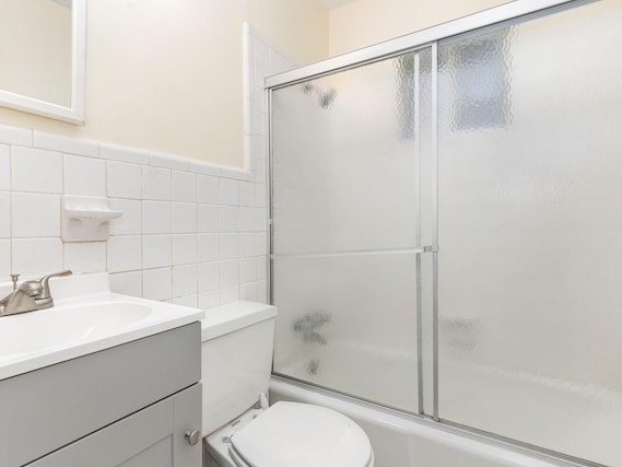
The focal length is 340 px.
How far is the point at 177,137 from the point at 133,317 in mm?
694

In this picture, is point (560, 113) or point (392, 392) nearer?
point (560, 113)

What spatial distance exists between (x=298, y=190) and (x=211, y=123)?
51cm

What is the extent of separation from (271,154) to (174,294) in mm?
856

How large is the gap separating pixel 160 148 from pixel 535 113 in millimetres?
1286

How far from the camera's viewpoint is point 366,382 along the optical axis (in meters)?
1.48

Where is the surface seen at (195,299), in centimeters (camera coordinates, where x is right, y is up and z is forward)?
(-45, -26, 131)

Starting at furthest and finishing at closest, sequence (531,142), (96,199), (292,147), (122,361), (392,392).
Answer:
(292,147) → (392,392) → (531,142) → (96,199) → (122,361)

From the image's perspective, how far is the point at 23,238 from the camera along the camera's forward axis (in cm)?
85

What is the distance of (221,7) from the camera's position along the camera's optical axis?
4.78 ft

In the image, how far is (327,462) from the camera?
37.2 inches

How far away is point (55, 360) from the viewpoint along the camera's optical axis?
539mm

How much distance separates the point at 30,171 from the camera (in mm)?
863

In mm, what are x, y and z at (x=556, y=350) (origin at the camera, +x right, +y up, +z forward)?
(813, -388, 1165)

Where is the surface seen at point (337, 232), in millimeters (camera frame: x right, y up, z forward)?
(116, 5, 1564)

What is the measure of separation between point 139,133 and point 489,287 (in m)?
1.34

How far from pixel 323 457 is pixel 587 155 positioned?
122 cm

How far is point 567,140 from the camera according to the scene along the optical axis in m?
1.13

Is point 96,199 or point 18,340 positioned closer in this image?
point 18,340

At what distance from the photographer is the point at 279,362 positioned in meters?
1.70

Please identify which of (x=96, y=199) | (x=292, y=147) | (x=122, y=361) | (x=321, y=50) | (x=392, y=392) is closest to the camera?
(x=122, y=361)

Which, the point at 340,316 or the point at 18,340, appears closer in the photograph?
the point at 18,340

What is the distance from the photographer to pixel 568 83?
1.12 metres
